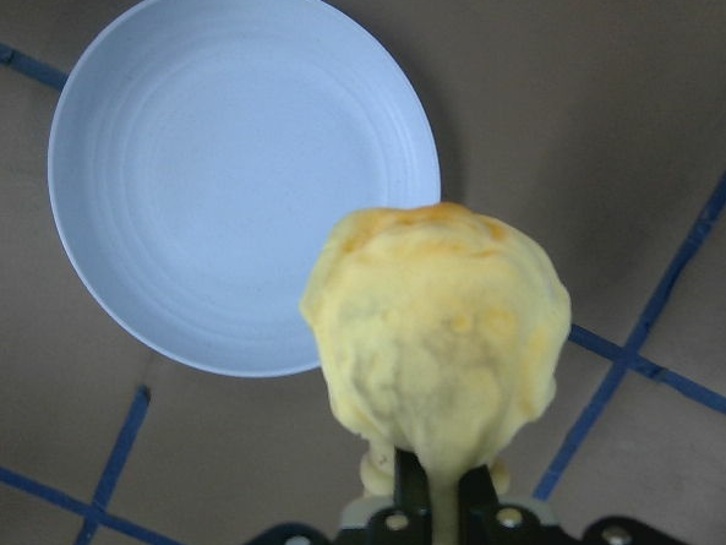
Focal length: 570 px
In the gripper's own frame, what's the up/down move from the current aim to the plate seen at (233, 116)?
A. 12.1 cm up
B. 12.1 cm down

A.

Is the plate seen at (233, 116) beyond where the jaws end up after a 7 cm advance along their pointing direction?
A. No
B. Yes

B.

Is the plate seen at (233, 116) to your left, gripper-wise?
A. No
B. Yes

B.

